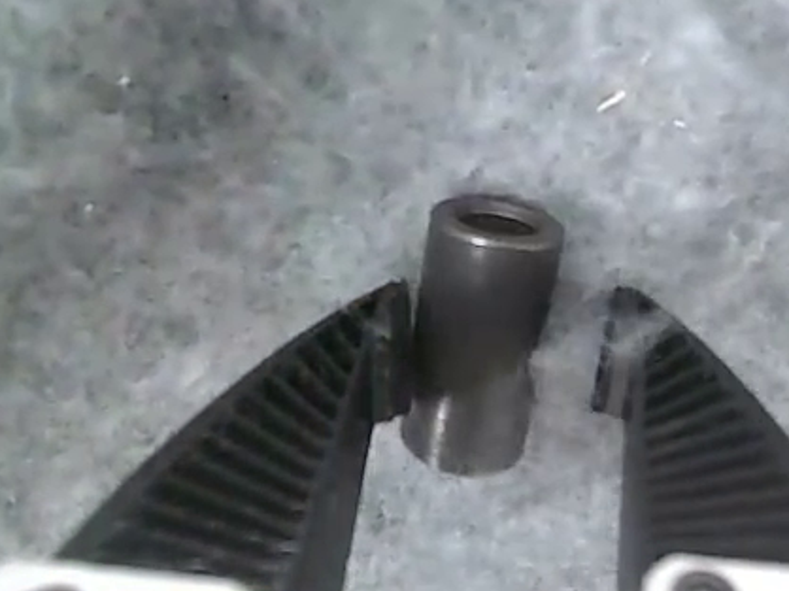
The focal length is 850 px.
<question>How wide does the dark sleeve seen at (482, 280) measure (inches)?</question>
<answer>The dark sleeve seen at (482, 280): about 0.7 inches.</answer>
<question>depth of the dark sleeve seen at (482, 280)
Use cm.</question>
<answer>Roughly 11.0 centimetres from the viewpoint.</answer>
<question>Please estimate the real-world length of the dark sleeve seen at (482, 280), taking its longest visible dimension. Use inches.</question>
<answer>Around 1.6 inches, longest side.</answer>
